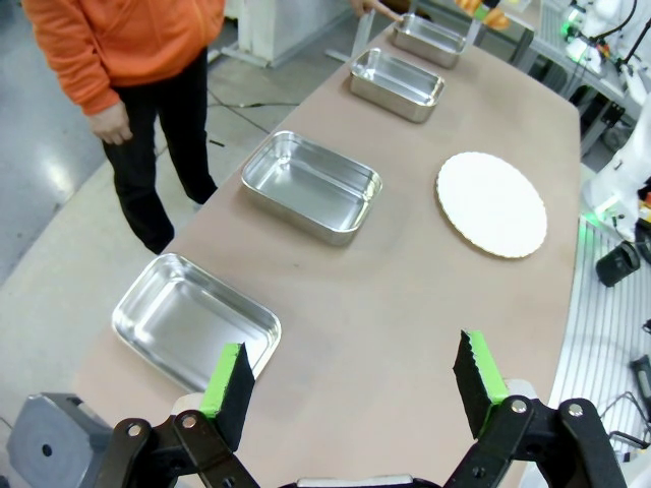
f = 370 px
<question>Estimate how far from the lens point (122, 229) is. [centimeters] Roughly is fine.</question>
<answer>Depth: 152 centimeters.</answer>
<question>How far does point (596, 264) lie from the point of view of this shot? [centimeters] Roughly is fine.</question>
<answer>About 77 centimeters.</answer>
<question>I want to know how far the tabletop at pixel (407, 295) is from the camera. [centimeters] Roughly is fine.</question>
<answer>I'd say 51 centimeters.</answer>
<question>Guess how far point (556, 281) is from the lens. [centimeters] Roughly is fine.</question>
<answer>About 56 centimeters.</answer>
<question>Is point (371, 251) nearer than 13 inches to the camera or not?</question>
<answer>Nope.</answer>
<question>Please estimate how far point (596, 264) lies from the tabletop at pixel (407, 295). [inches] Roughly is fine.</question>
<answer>Close to 25 inches.</answer>
